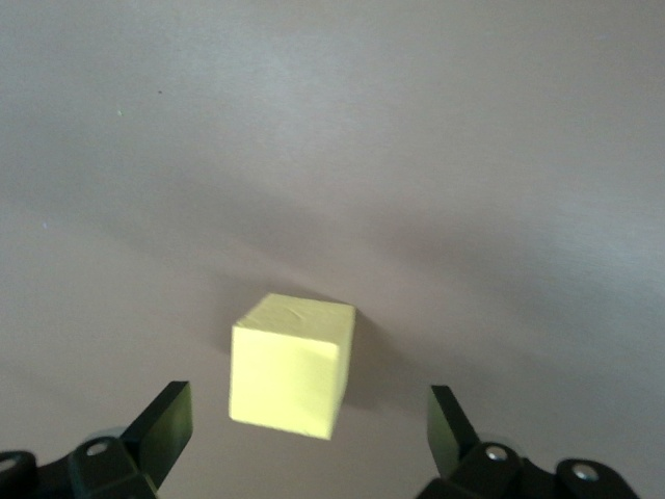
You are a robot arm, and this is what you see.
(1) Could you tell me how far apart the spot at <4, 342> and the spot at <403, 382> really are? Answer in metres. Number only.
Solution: 0.323
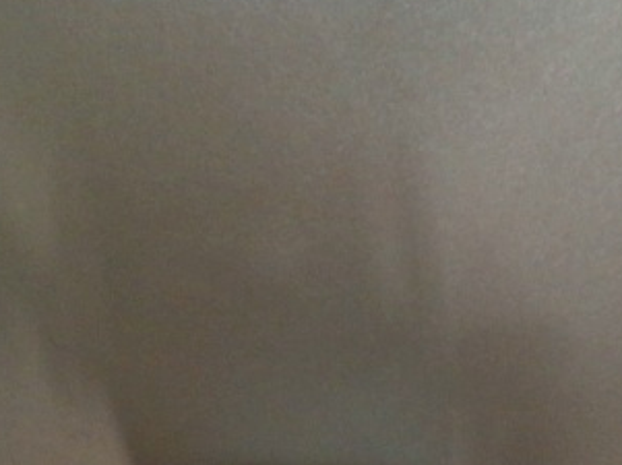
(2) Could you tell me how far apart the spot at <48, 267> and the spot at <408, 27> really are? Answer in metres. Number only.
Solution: 0.091
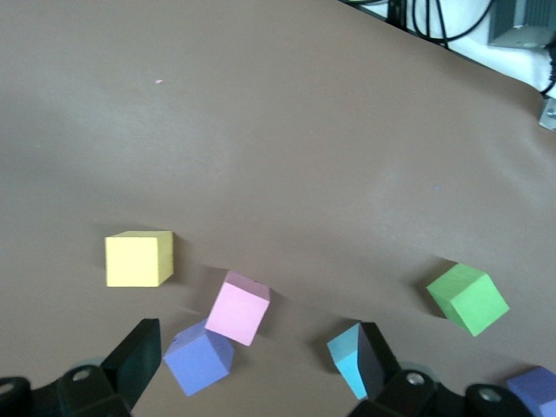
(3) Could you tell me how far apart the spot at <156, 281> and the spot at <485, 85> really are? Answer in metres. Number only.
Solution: 0.512
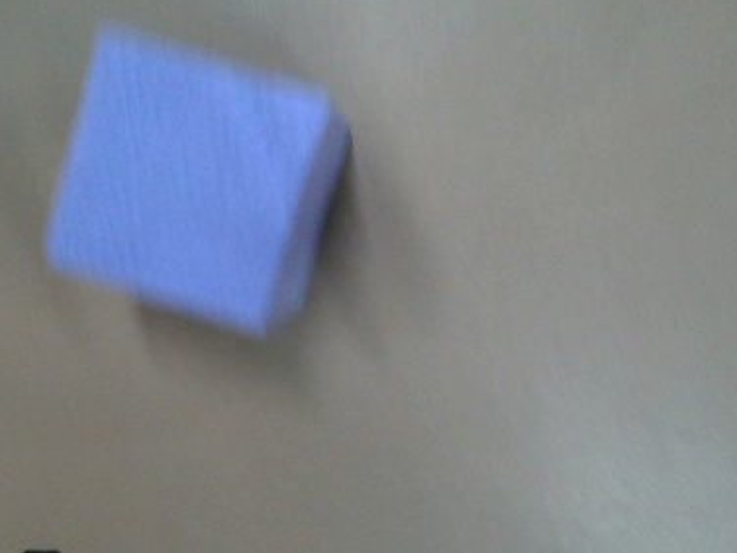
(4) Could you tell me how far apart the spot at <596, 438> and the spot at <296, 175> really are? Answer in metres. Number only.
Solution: 0.136
